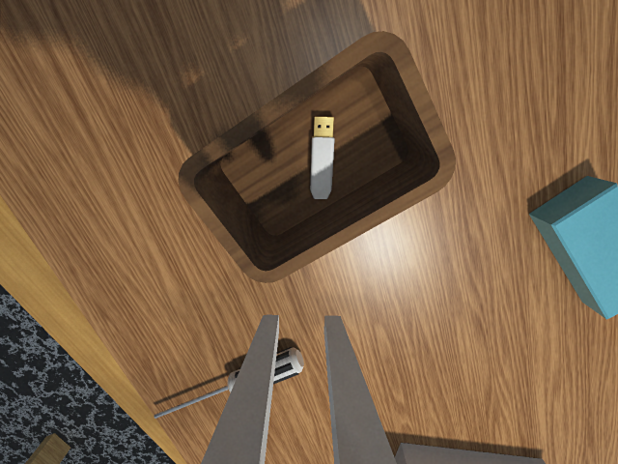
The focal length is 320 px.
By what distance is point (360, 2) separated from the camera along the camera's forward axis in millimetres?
178

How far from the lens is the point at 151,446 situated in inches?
66.31

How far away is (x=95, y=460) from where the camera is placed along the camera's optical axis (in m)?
1.726

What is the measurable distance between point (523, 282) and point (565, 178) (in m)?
0.082

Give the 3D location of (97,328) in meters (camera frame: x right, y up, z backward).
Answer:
(-0.175, -0.079, -0.261)

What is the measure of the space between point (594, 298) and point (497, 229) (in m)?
0.081

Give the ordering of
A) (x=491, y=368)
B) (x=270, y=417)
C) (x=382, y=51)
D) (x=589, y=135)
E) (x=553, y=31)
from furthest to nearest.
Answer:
(x=270, y=417), (x=491, y=368), (x=589, y=135), (x=553, y=31), (x=382, y=51)

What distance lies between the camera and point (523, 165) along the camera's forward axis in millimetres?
212

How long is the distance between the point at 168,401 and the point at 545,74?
38.5 centimetres

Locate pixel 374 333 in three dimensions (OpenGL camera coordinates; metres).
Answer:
(0.054, -0.085, -0.264)

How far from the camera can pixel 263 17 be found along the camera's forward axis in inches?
7.11

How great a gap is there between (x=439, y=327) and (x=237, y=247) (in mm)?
186

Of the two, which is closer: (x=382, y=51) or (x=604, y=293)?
(x=382, y=51)

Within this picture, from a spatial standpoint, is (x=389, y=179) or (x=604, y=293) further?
(x=604, y=293)

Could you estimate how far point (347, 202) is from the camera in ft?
0.665

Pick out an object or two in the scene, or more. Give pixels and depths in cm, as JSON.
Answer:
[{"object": "block", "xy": [585, 240], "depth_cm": 20.6}, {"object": "bin", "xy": [368, 160], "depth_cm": 20.8}, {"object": "screwdriver", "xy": [284, 370], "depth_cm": 25.0}, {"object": "USB stick", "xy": [322, 158], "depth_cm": 19.8}]

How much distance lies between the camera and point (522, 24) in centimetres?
18.2

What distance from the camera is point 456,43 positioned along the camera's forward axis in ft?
0.609
